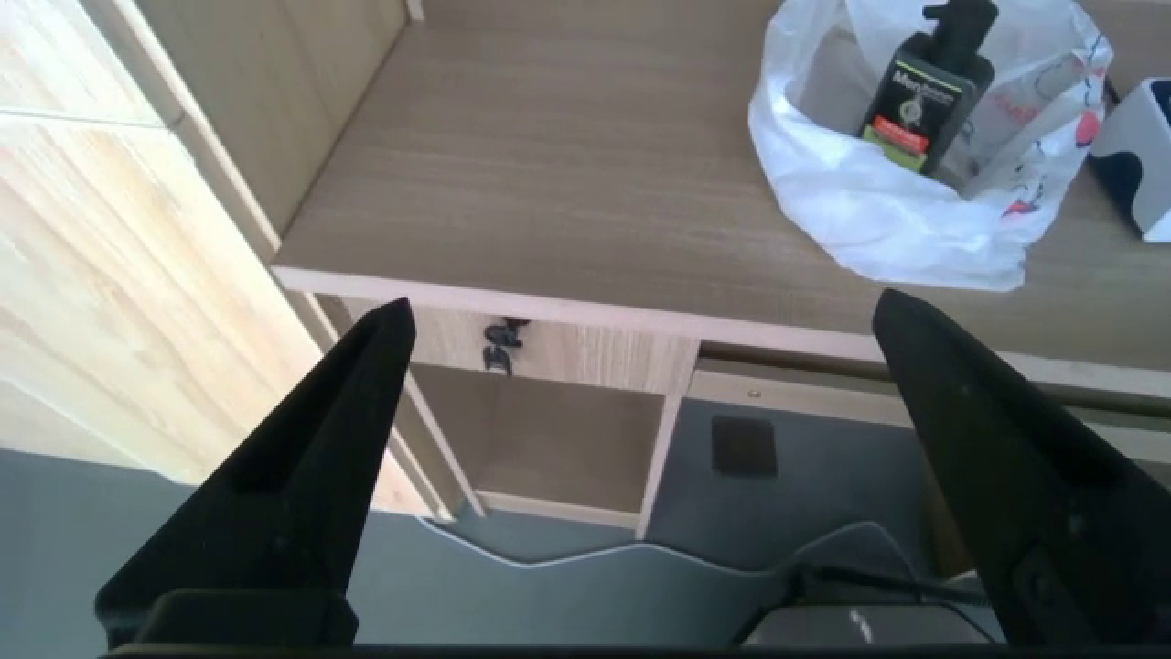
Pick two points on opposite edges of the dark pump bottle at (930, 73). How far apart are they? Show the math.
Real size: about 6.4 cm
Opposite edges: (897, 52), (976, 103)
Size in pixels = sqrt((976 - 897)^2 + (103 - 52)^2) = 94 px
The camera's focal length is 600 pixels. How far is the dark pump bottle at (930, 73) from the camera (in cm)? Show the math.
Depth = focal length * real size / size in pixels = 600 * 6.4 / 94 = 40.9 cm
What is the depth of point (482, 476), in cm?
96.4
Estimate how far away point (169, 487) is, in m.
1.11
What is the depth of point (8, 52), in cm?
31.1
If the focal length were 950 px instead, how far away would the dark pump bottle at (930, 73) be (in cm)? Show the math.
Depth = focal length * real size / size in pixels = 950 * 6.4 / 94 = 64.7 cm
